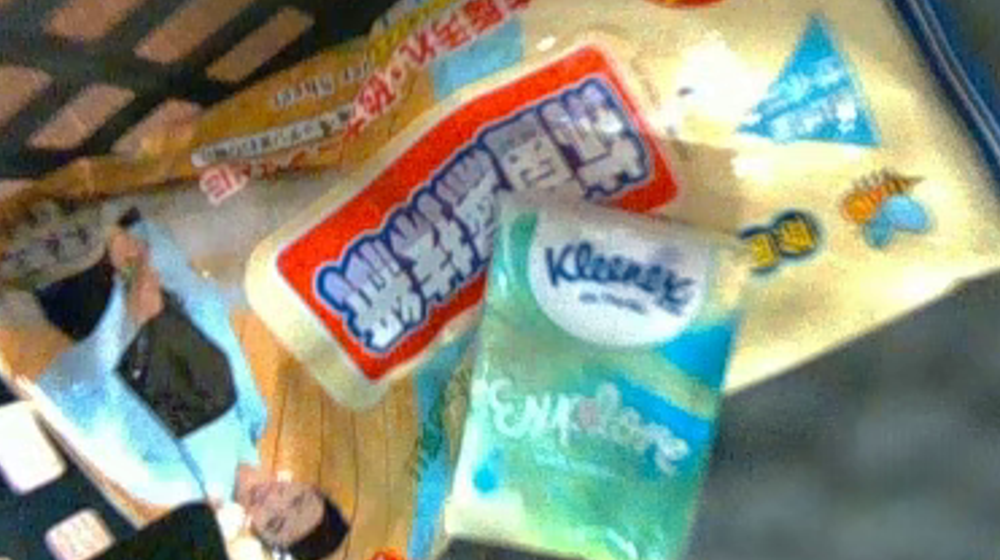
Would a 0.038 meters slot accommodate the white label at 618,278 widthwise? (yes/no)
Yes.

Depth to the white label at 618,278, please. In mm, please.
174 millimeters.

